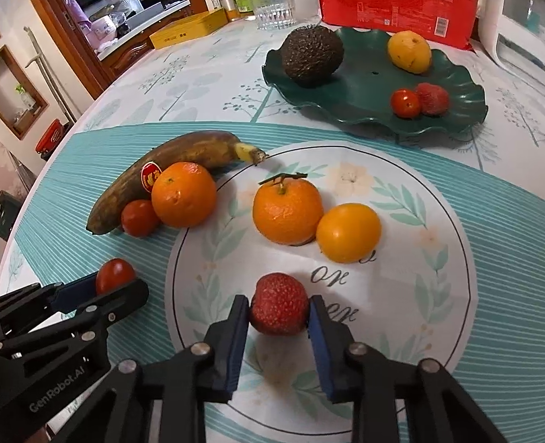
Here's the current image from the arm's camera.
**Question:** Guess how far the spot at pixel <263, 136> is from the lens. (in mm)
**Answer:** Roughly 201 millimetres from the viewpoint.

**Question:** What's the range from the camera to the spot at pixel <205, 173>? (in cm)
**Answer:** It's 15.6 centimetres away.

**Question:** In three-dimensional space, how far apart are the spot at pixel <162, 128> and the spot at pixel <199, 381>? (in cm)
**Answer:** approx 26.1 centimetres

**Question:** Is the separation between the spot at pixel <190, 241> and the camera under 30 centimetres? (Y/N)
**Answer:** Y

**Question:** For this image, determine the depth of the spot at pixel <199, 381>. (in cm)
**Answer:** Roughly 6.4 centimetres from the viewpoint.

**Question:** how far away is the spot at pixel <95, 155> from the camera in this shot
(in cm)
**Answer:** 26.5 centimetres.

